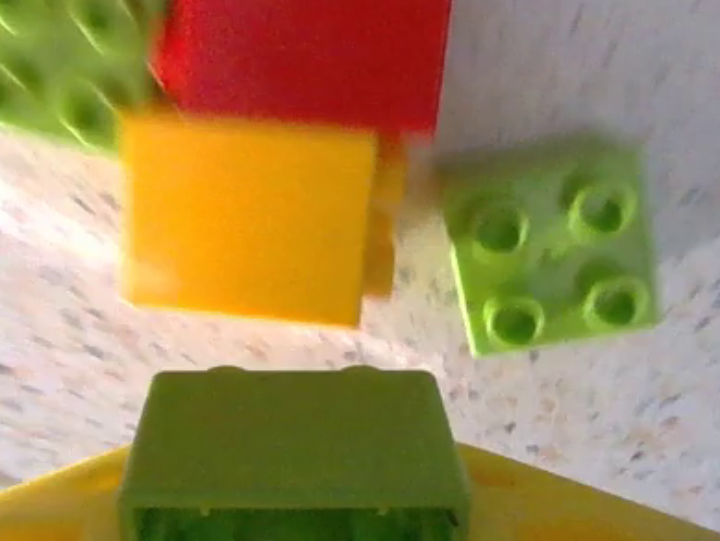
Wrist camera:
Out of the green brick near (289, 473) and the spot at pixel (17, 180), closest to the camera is the green brick near (289, 473).
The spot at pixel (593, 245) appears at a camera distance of 4.8 inches.
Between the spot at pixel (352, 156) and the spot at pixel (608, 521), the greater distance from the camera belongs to the spot at pixel (352, 156).
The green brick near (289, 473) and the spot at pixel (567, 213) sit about 2.8 inches from each other.
